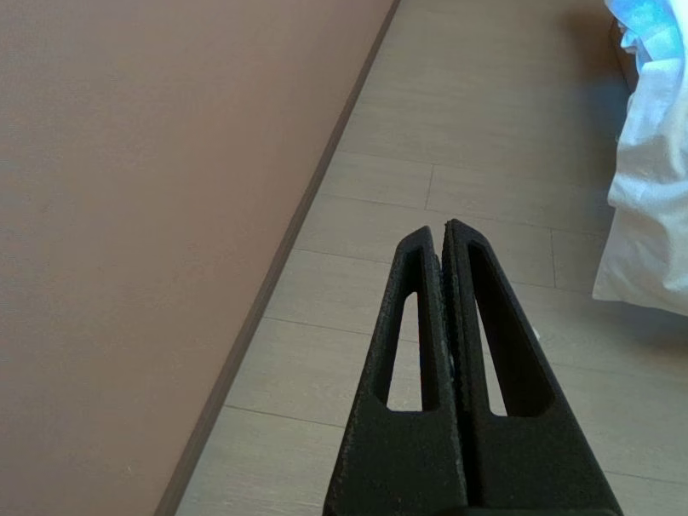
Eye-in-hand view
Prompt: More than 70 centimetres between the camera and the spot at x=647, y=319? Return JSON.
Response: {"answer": true}

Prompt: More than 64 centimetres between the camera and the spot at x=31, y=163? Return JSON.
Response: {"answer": false}

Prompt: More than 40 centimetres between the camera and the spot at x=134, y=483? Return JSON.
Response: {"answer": true}

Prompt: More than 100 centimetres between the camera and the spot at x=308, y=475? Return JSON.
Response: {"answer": false}

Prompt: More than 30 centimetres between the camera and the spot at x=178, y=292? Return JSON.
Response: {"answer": true}

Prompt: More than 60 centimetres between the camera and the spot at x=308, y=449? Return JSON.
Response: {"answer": true}

